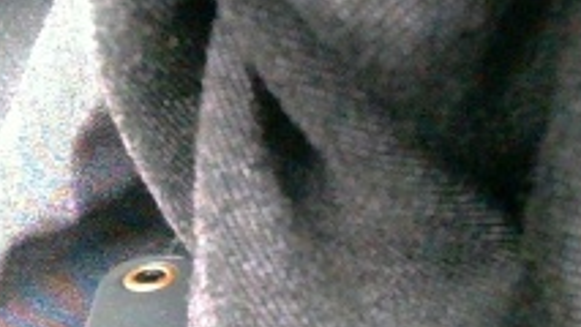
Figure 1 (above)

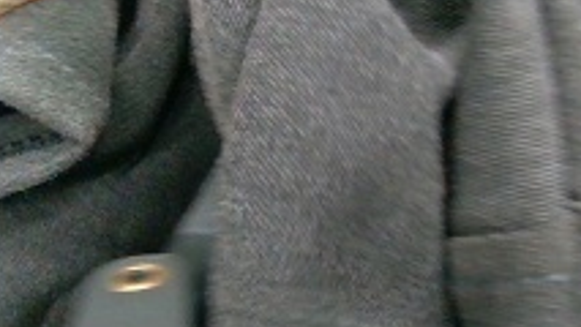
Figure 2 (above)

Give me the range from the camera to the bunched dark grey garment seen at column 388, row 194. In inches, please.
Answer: 2.7 inches.
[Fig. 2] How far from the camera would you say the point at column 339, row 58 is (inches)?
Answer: 2.8 inches.
